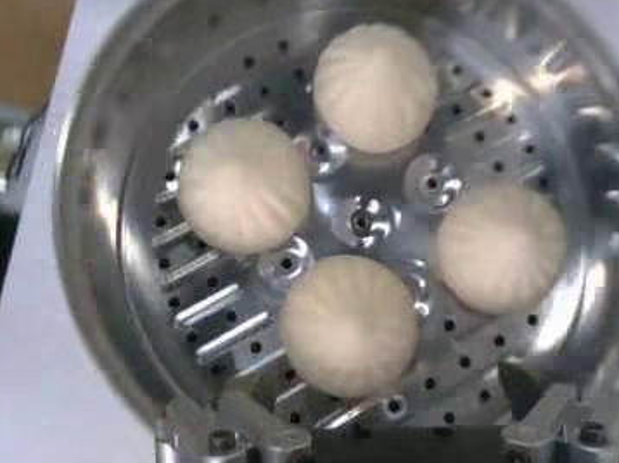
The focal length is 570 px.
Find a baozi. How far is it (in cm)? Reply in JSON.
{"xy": [374, 87], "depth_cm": 31.4}
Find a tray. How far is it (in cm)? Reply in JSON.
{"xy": [360, 223], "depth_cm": 34.6}
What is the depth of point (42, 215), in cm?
48.5
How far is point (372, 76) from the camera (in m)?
0.314
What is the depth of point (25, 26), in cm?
121.4
